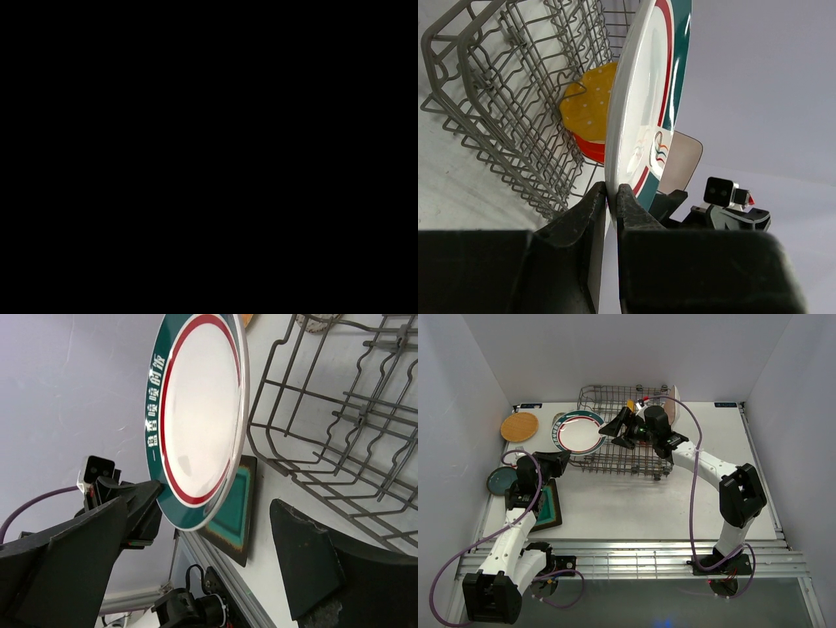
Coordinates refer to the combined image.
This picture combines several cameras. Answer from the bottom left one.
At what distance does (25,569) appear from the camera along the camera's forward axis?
6.6 cm

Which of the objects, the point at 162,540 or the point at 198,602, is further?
the point at 162,540

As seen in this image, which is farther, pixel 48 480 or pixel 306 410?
pixel 48 480

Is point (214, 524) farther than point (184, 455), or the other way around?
point (214, 524)

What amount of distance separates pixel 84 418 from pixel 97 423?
0.03 metres

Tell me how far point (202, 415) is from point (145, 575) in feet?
2.50

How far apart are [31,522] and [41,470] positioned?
0.14 meters

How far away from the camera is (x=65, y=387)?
544mm

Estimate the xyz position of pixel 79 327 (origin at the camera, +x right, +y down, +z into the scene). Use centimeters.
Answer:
(-26.3, -29.7, 51.2)

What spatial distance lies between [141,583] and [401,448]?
0.82 metres

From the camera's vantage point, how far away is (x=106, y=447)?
2.068ft

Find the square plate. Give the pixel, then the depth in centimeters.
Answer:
(236, 504), 52.2 centimeters

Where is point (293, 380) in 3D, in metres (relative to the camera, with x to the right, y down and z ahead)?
(0.134, -0.151, 0.409)

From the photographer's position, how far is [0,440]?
0.53m

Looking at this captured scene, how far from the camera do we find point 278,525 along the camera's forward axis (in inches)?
5.19

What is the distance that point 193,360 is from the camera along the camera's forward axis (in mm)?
220

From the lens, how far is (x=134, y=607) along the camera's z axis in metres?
0.79

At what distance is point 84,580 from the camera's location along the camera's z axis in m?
0.10
